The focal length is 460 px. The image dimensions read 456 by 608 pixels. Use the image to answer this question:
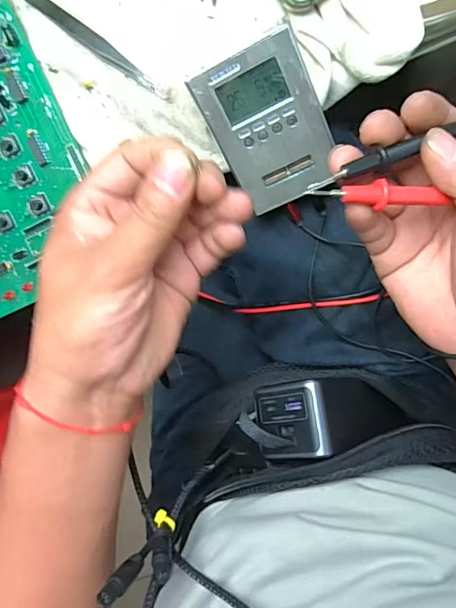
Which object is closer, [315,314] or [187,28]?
[187,28]

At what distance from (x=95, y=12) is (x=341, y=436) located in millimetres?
335

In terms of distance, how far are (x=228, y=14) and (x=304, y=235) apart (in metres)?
0.156

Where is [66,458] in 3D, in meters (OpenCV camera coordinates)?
(-0.082, 0.078, 0.234)

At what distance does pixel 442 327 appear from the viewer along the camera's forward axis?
0.258 metres

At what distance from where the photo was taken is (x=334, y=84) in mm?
298

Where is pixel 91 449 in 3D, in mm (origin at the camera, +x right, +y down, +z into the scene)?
(-71, 75, 240)

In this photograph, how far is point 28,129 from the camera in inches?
12.08

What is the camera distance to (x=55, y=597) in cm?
25.0

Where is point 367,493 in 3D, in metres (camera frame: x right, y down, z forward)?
(0.085, 0.115, 0.287)

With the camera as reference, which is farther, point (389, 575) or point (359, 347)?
point (359, 347)

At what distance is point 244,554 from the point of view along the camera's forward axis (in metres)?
0.273

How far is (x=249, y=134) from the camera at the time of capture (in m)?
0.294

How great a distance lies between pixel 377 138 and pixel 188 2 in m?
0.168

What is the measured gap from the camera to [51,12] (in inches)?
11.79

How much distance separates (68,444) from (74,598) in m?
0.092

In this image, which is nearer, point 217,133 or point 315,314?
point 217,133

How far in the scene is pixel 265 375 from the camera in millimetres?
398

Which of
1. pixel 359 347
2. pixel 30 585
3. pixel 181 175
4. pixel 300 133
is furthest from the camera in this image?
pixel 359 347

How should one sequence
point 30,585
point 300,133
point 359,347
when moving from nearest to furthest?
1. point 30,585
2. point 300,133
3. point 359,347

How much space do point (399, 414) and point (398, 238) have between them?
0.464 ft

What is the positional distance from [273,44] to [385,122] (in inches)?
3.70

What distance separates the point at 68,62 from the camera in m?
0.300
